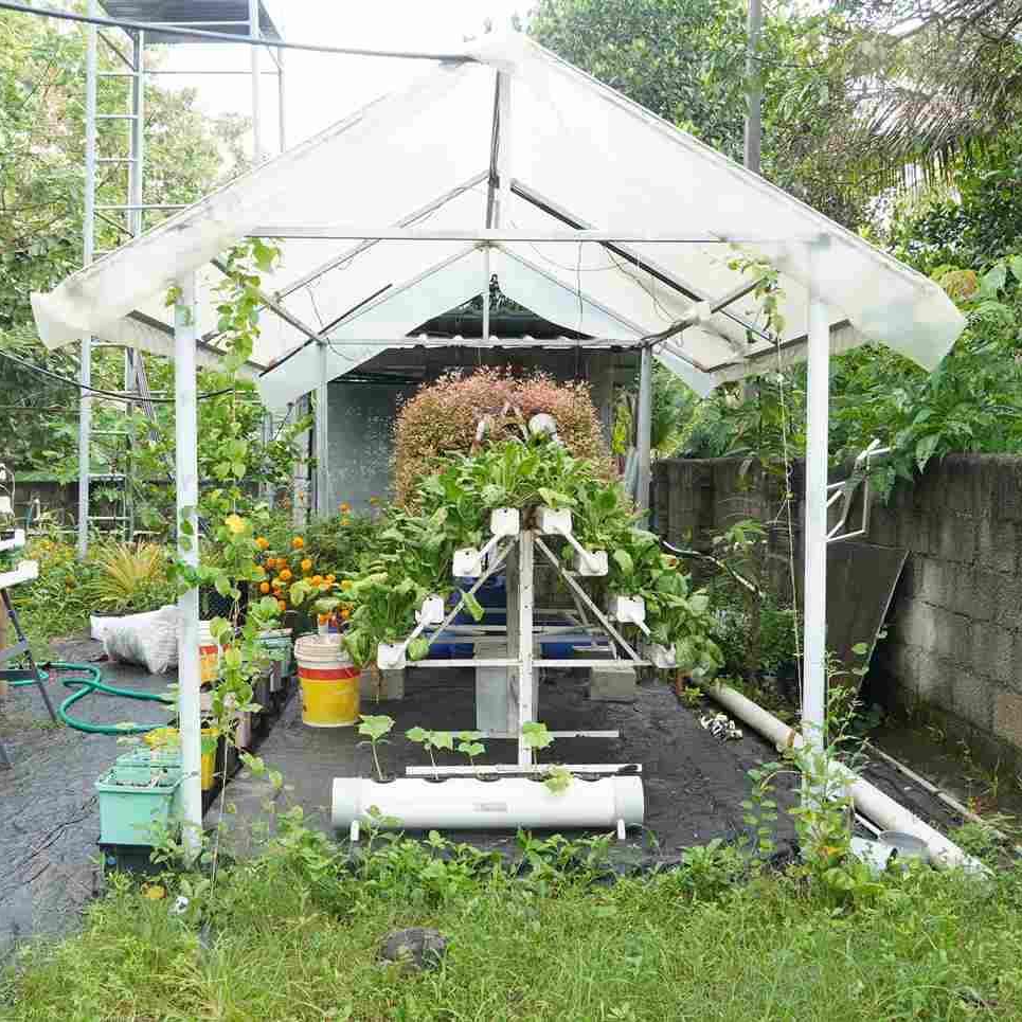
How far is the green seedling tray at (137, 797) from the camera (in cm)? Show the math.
Opposite edges: (137, 748), (137, 847)
Physical size: about 29.9 cm
Apparent size = 847 - 748 = 99 px
Focal length: about 1070 px
Depth = focal length * physical size / apparent size = 1070 * 29.9 / 99 = 323.2 cm
